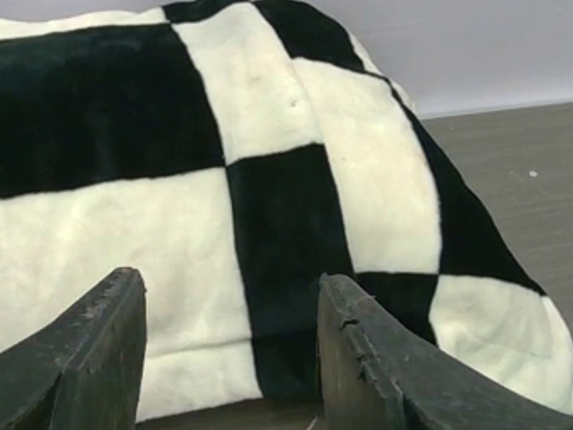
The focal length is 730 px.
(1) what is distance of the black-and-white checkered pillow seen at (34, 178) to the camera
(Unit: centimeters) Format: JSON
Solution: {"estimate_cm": 38.4}
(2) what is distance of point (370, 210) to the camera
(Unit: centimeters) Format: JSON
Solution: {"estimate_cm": 42.8}
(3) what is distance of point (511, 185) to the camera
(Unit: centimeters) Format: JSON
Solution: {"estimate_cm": 68.3}
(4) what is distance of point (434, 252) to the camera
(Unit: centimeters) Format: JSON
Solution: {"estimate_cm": 43.8}
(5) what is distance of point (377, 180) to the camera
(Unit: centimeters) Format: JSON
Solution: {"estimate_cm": 43.4}
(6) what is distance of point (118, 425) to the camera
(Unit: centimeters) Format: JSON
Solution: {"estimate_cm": 11.6}
